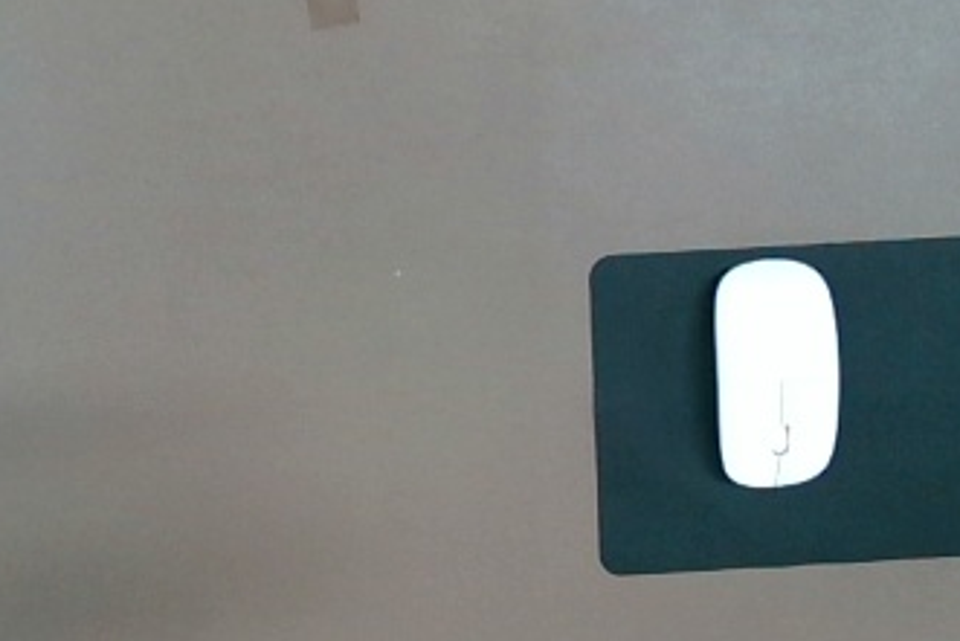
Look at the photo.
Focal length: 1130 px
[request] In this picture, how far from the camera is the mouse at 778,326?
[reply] 0.544 m from the camera.
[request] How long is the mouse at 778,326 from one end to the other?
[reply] I make the mouse at 778,326 about 0.112 m.
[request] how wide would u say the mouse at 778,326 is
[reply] Best guess: 0.060 m.
